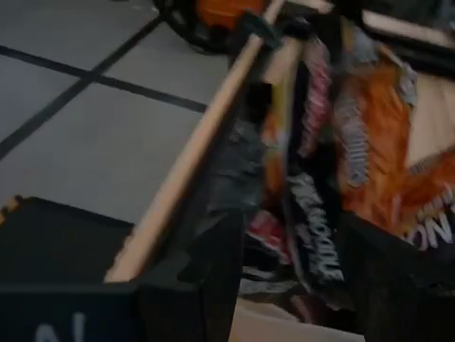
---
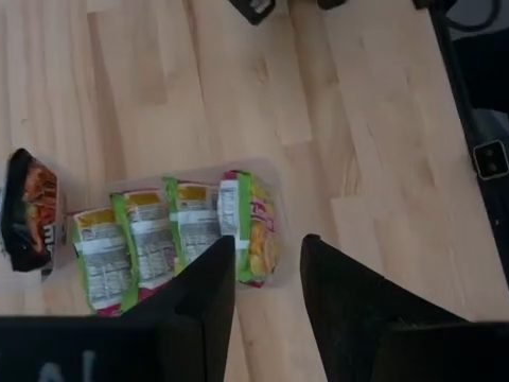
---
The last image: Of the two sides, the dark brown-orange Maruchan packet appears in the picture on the left.
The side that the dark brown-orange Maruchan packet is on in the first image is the right.
